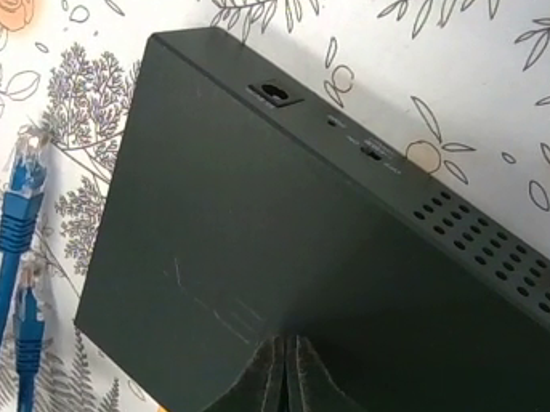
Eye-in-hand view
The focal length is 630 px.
How far back from the lens is the surface at (108, 66), in centimetres? Leave out the unit.
Answer:
19.3
How far back from the lens is the surface at (404, 290), in centimetres? Leave out the unit.
Answer:
12.8
How far back from the lens is the surface at (39, 74), in centimetres? Leave out the unit.
Answer:
21.2
How far back from the lens is the surface at (109, 44), in centimetres? Leave out the unit.
Answer:
19.0
How far back from the lens is the surface at (438, 121), in centimetres? Leave out the unit.
Answer:
14.0
How far back from the lens is the surface at (284, 279), in centimetres? Leave out the unit.
Answer:
14.5
